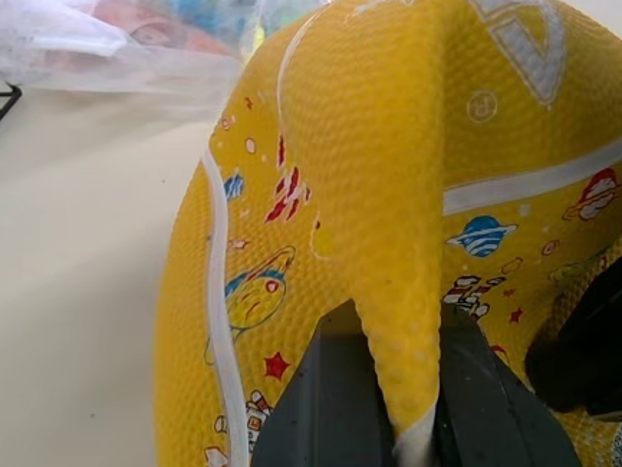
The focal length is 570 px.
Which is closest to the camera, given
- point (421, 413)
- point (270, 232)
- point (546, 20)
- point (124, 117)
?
point (421, 413)

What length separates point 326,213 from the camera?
7.3 centimetres

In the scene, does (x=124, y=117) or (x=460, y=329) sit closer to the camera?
(x=460, y=329)

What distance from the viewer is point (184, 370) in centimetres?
12.5

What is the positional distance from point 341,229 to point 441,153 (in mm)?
16

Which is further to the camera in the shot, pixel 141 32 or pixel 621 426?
pixel 141 32

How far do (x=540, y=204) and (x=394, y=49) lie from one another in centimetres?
5.5

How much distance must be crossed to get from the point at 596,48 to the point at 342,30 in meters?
0.053

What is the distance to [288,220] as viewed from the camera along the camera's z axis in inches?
4.56

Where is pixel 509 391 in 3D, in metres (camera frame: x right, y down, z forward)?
(0.023, 0.018, 0.064)

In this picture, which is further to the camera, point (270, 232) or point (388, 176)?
point (270, 232)

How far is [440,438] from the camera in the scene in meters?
0.062

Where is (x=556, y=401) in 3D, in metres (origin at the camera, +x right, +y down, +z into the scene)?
(0.059, 0.040, 0.132)

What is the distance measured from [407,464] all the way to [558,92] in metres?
0.072

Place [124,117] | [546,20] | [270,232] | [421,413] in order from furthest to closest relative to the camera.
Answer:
[124,117]
[270,232]
[546,20]
[421,413]

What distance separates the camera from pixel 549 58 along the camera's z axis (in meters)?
0.097

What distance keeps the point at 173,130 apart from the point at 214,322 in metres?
0.256

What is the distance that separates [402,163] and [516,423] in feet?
0.105

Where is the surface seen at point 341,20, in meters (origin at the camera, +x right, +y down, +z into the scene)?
(0.004, -0.031, 0.083)

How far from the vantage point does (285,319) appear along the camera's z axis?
0.109 meters

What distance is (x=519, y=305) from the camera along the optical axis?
12.9 cm

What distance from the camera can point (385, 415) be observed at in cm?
6.3

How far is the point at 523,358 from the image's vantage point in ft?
0.453
